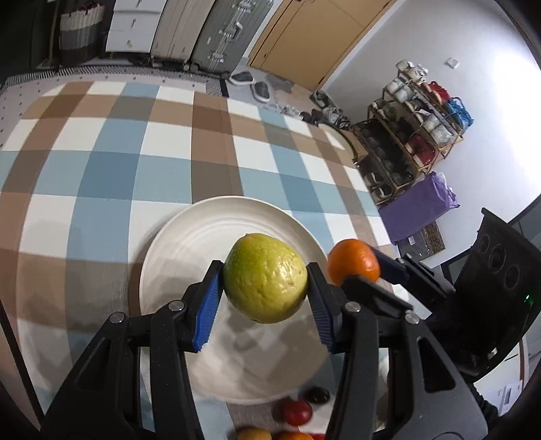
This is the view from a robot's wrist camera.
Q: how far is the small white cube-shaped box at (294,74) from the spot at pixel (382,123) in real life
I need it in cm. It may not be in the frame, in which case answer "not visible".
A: not visible
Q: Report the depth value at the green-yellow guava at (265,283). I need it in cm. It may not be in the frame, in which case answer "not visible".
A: 9.8
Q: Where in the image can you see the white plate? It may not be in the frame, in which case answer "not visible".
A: (189,237)
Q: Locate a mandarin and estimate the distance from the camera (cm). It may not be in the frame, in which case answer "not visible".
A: (353,261), 15.1 centimeters
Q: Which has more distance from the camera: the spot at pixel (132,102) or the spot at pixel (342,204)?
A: spot at pixel (342,204)
